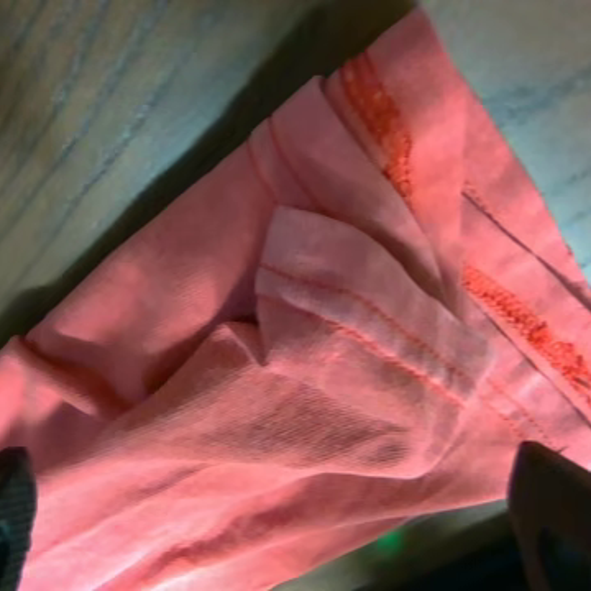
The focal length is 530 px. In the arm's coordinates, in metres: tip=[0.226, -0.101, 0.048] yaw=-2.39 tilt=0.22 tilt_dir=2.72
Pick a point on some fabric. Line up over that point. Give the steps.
Fabric: at (281, 388)
Going straight down, the gripper lands at: (256, 375)
Gap right in the picture ~ 0.006 m
Gap up in the picture ~ -0.004 m
Picture right, in the arm's axes = (cos(yaw), sin(yaw)) = (cos(-2.39), sin(-2.39)) = (-0.731, -0.683)
Picture up, in the arm's axes = (-sin(yaw), cos(yaw)) = (0.683, -0.731)
Move = gap right * picture right + gap up * picture up = 0.006 * (-0.731, -0.683) + (-0.004) * (0.683, -0.731) = (-0.007, -0.001) m
Goal = tip + move = (0.226, -0.101) + (-0.007, -0.001) = (0.219, -0.102) m
Distance to move = sqrt((-0.007)**2 + (-0.001)**2) = 0.007 m
Lined up to begin with (within 0.02 m)? 0.007 < 0.02, so yes
